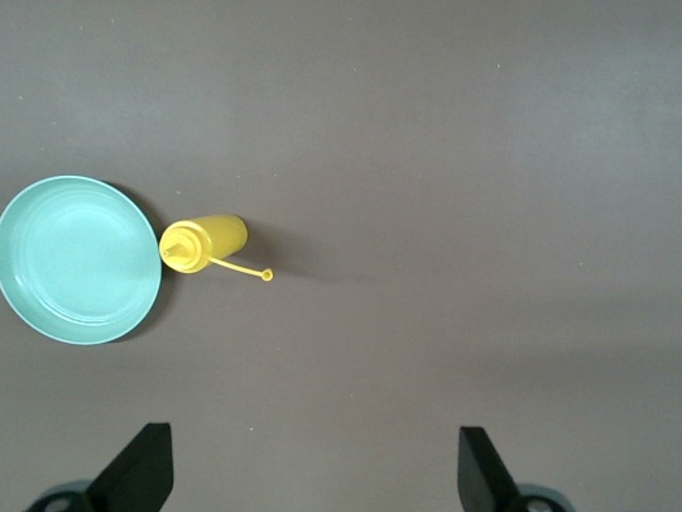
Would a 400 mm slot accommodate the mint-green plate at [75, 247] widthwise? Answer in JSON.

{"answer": true}

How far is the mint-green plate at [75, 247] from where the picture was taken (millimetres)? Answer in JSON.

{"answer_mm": 580}

